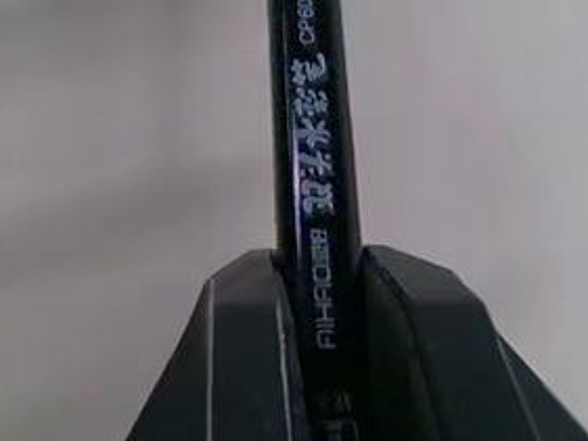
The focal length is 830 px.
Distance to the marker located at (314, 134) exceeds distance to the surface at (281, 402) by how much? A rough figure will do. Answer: Roughly 29 mm
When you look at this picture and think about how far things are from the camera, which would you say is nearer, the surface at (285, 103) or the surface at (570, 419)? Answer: The surface at (570, 419)
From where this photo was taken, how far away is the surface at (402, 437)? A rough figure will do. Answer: Roughly 72 mm
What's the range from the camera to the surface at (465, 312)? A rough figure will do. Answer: Roughly 75 mm
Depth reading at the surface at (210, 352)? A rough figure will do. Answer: Roughly 70 mm
